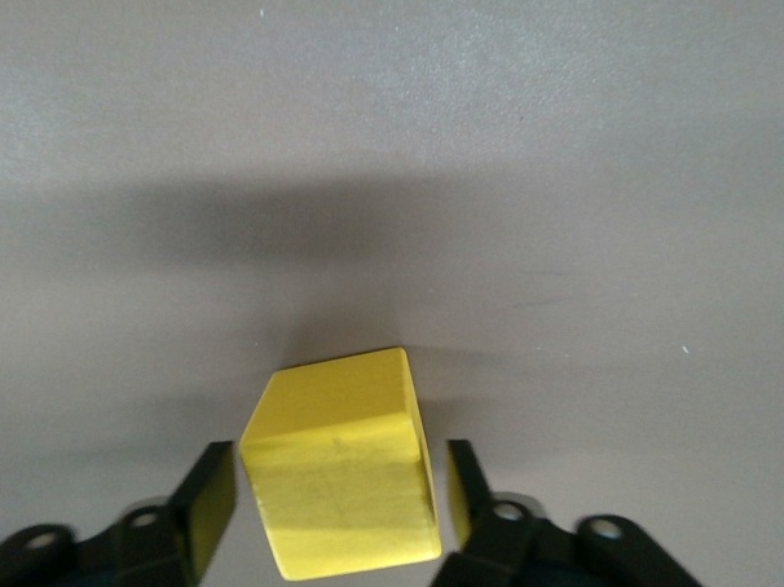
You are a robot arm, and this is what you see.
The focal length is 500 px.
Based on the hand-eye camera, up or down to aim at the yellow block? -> up
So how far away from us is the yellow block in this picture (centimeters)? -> ~13.0 cm
